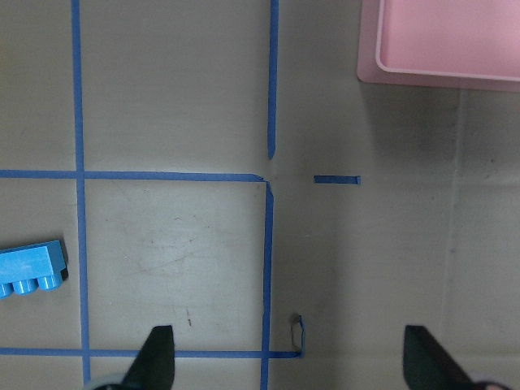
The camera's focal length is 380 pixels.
how much left or right till im lined up with the blue block
Tell me briefly. That's 29.7 cm to the left.
Estimate how much forward motion is left before the fingertips draw level with the blue block. Tell me briefly. 29.1 cm in the pointing direction.
